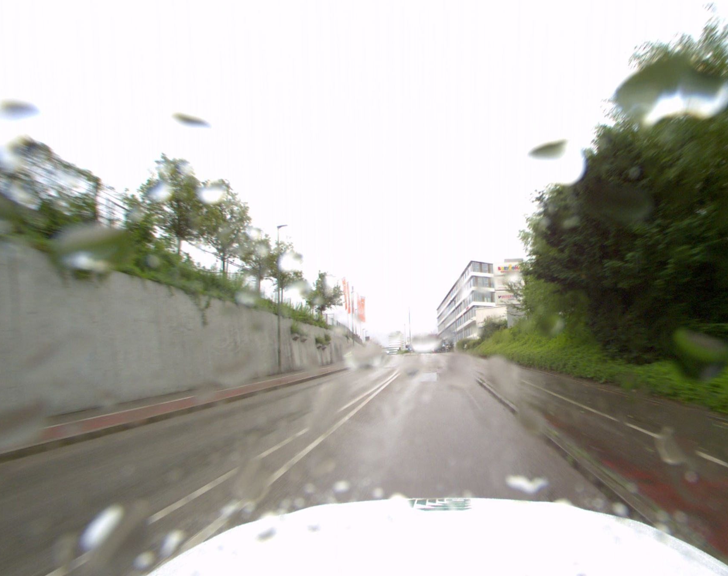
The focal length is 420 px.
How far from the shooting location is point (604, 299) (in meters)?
10.9

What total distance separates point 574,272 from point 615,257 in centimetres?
97

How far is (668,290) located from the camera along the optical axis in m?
8.44

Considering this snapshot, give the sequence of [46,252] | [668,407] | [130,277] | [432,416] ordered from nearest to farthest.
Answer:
[668,407], [432,416], [46,252], [130,277]

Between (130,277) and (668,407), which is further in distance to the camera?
(130,277)

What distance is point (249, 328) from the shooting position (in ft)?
69.1

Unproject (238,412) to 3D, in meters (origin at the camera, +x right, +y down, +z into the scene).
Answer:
(-3.25, 3.28, 11.37)

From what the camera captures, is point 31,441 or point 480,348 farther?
point 480,348

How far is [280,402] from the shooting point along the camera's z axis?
12.7 m

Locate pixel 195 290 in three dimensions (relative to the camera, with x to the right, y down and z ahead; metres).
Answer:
(-6.16, 0.20, 17.03)

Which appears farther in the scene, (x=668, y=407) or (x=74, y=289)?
(x=74, y=289)

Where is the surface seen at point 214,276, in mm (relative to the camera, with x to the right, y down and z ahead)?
(-6703, -380, 20844)

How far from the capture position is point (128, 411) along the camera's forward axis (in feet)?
40.2

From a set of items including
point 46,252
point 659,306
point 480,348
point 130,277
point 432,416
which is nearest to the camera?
point 432,416

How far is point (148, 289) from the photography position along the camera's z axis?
14.7m

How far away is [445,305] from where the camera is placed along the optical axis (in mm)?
62965

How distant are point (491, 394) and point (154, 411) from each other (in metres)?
9.01

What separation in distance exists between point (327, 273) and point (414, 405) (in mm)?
34777

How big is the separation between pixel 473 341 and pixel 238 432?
42.9 meters

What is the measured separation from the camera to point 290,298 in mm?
27493

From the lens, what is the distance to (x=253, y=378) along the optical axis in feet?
66.4

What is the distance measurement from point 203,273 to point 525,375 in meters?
14.6

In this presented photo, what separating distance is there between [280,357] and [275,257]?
697cm
